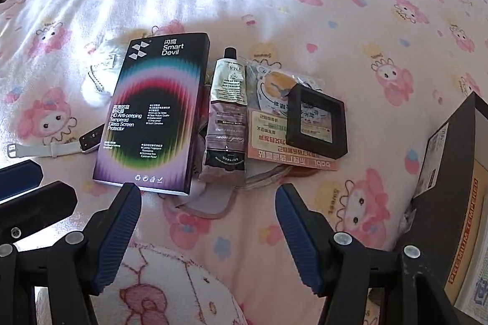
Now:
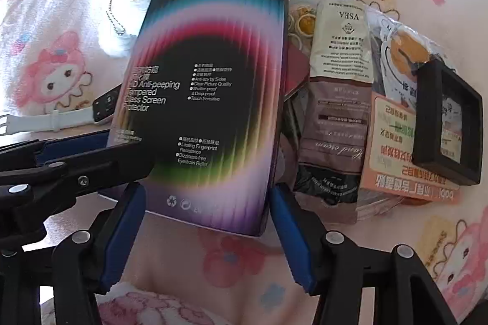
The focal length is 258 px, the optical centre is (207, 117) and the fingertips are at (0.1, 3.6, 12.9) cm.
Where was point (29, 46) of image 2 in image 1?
[23, 97]
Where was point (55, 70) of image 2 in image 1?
[48, 115]
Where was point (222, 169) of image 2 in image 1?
[164, 158]
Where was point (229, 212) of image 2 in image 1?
[168, 180]
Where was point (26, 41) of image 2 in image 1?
[20, 93]
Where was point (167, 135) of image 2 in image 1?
[134, 143]
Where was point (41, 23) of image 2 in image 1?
[30, 80]
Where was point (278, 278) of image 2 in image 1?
[222, 233]
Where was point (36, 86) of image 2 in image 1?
[35, 125]
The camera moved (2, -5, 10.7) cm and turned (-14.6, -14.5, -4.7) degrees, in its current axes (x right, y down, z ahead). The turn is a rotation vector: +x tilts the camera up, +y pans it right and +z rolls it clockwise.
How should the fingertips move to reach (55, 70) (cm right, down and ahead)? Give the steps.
Match in image 1: (48, 115)
Lens distortion: too large to triangulate
Estimated depth ≈ 21.3 cm
Right of the camera ≈ -14.5 cm
Down from the camera ≈ -4.5 cm
Offset = (right, down, depth) - fingertips = (-14.5, -4.5, 21.3) - (0.1, 3.6, 12.9) = (-14.6, -8.1, 8.4) cm
Is that point where the fingertips would close? no
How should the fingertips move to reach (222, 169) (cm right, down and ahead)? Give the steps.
Match in image 1: (164, 158)
Lens distortion: small
With the camera's turn undone = (164, 158) rotated by (14.6, 14.5, 4.7) degrees = (230, 91)
Disparity in y = 91 - 169 = -78 px
Pixels from centre = 91 - 117 = -26 px
Depth = (focal length × move down - pixels from centre × move ahead) / disparity = (258 × (-5) - (-26) × 10.7) / (-78) = (-1290 - (-278.2)) / (-78) = -1011.8 / (-78) = 13.0 cm
Right of the camera = (x - centre x) × depth / focal length = (222 - 207) × 13.0 / 258 = 0.8 cm
Down from the camera = (y - centre y) × depth / focal length = (169 - 117) × 13.0 / 258 = 2.6 cm
Offset = (right, down, depth) - fingertips = (0.8, 2.6, 13.0) - (0.1, 3.6, 12.9) = (0.7, -1.0, 0.1) cm
Is that point where the fingertips would close? yes
